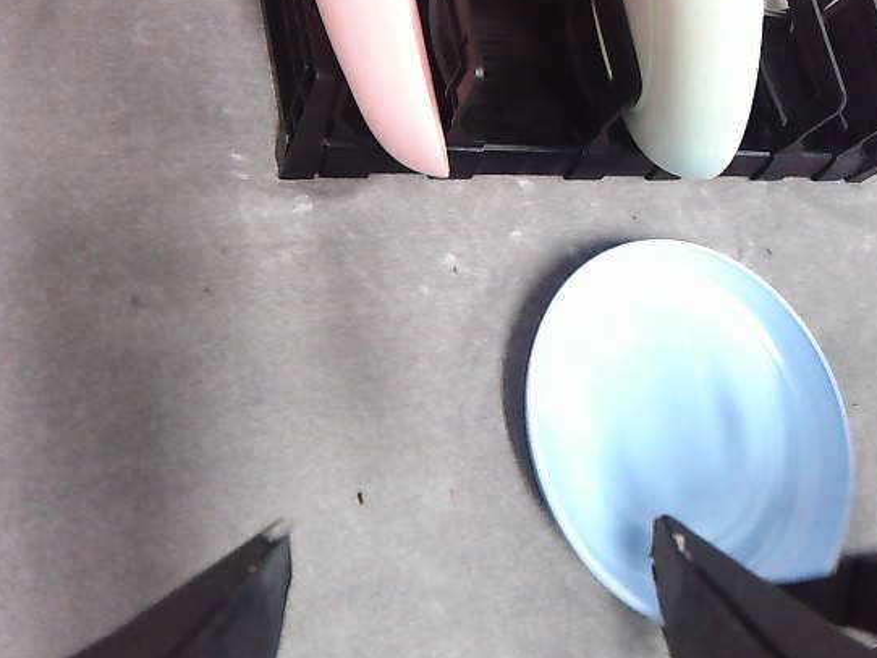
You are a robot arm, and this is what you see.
Q1. What is the current distance between the fingertips and the pale green plate near (x=688, y=60), in centimetres?
A1. 23.7 cm

